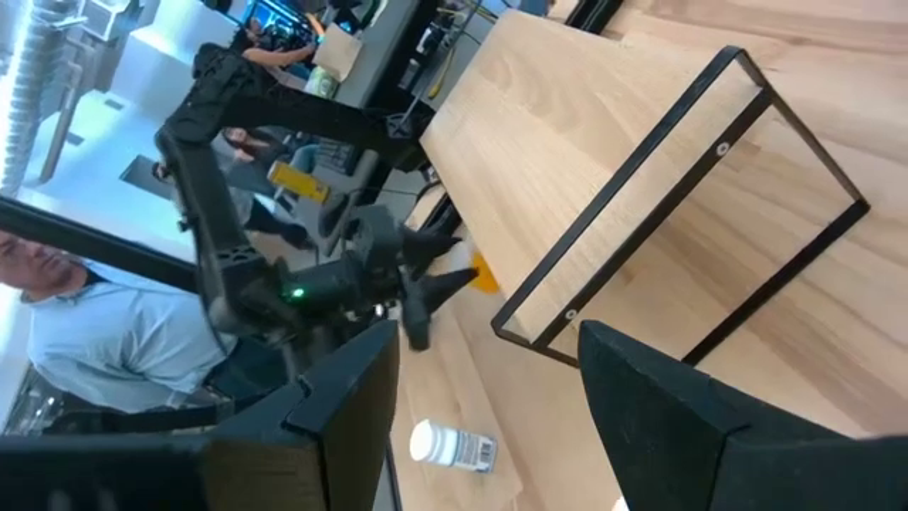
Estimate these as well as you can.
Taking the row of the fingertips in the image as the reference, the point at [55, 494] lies below it.
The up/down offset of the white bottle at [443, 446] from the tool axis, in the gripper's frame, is 285 mm down.
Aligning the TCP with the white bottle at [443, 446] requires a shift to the left.
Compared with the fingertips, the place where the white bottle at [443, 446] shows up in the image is lower.
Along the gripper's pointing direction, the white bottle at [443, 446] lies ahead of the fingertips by 273 mm.
